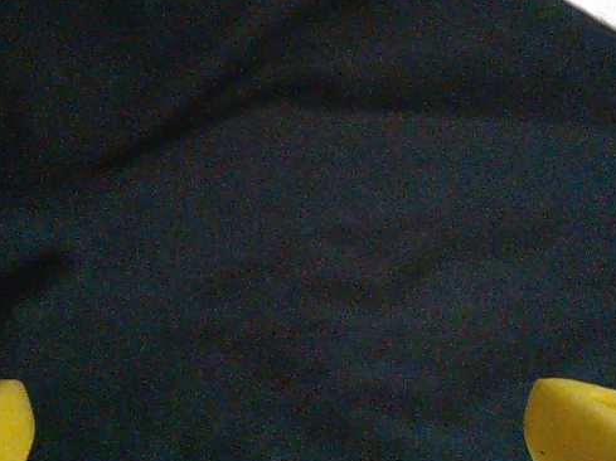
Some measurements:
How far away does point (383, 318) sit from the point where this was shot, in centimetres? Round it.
That's 15 centimetres.
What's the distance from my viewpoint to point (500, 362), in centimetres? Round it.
Estimated at 17 centimetres.
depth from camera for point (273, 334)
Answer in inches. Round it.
Depth: 6 inches.
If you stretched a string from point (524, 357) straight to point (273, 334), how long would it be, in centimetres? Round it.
roughly 9 centimetres
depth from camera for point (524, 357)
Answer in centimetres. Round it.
It's roughly 18 centimetres from the lens.
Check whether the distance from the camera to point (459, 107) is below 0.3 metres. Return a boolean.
true
